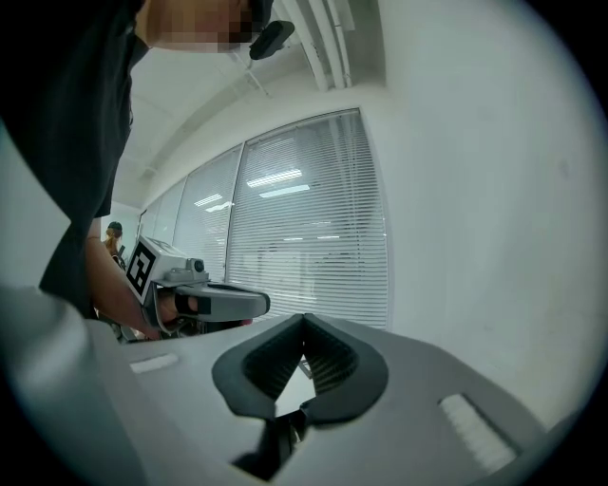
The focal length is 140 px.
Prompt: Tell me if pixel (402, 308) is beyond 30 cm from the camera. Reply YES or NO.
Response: YES

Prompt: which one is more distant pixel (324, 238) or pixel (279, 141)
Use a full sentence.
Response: In terms of distance to the camera, between pixel (324, 238) and pixel (279, 141) the larger belongs to pixel (279, 141).

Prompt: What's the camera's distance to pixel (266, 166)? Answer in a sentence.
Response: The distance from the camera to pixel (266, 166) comes out to 105.2 cm.

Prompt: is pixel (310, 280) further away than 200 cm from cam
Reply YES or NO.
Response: NO

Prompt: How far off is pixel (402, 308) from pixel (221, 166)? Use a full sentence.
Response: The actual distance between pixel (221, 166) and pixel (402, 308) is close to 184.6 cm.

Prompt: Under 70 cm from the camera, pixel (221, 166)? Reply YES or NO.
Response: NO

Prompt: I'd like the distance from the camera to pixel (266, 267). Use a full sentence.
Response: From the viewpoint of this photo, pixel (266, 267) is 91.5 cm away.

